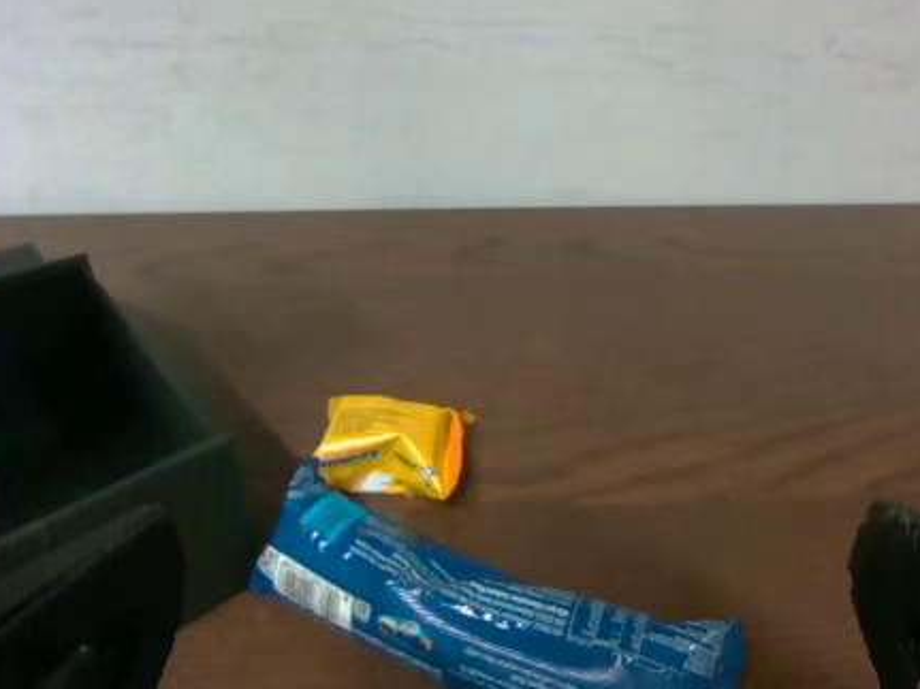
How broad is the yellow packet at pixel column 387, row 453?
a. 2.1 centimetres
b. 2.9 centimetres
c. 4.1 centimetres
c. 4.1 centimetres
Compute the depth of the blue packet at pixel column 479, row 628 in camera coordinates.
a. 22.3 centimetres
b. 48.3 centimetres
a. 22.3 centimetres
The yellow packet at pixel column 387, row 453: how long?
a. 6.2 centimetres
b. 10.4 centimetres
c. 3.7 centimetres
a. 6.2 centimetres
What is the direct line distance between the blue packet at pixel column 479, row 628 and the yellow packet at pixel column 387, row 453?
a. 22.1 centimetres
b. 10.4 centimetres
b. 10.4 centimetres
